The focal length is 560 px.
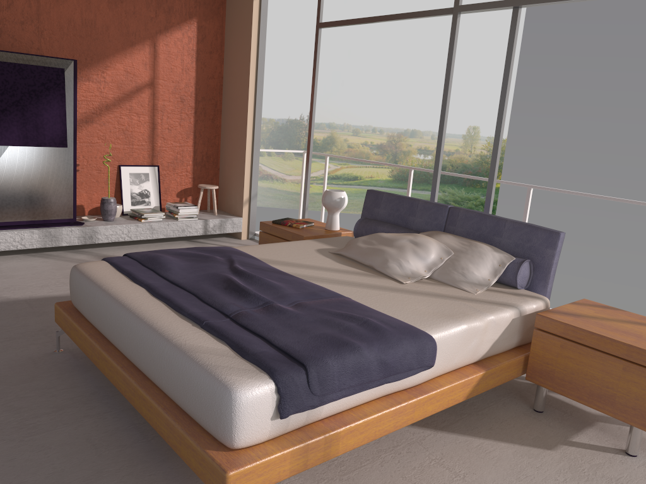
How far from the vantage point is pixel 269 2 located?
22.0 metres

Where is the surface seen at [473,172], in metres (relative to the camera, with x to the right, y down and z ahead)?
(6.33, -2.93, 23.53)

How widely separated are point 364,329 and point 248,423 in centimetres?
72

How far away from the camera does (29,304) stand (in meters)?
4.09

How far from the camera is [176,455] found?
2.46m

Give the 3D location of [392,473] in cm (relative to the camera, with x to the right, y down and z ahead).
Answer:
(31, 102, 245)

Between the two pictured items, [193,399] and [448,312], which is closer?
[193,399]

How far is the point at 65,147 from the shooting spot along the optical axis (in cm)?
535

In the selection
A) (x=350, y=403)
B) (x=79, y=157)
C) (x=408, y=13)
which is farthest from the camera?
(x=79, y=157)

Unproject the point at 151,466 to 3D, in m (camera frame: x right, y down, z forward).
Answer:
(-0.73, 0.95, 2.36)

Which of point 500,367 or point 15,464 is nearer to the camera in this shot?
point 15,464

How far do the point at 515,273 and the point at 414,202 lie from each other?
1.09 meters

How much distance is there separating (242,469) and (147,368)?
0.73 metres

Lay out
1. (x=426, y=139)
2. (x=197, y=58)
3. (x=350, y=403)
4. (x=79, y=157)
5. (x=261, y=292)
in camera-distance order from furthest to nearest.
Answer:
(x=426, y=139) > (x=197, y=58) > (x=79, y=157) > (x=261, y=292) > (x=350, y=403)

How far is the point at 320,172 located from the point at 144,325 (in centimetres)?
2126

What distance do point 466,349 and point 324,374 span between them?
974 mm

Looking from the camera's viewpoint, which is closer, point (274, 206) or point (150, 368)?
point (150, 368)

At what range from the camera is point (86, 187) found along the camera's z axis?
19.6 feet

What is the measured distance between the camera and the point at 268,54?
22392 millimetres

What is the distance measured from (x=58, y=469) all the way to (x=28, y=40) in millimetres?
4520

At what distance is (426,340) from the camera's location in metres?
2.52

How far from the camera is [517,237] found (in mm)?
3586

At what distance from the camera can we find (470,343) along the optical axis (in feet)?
9.22
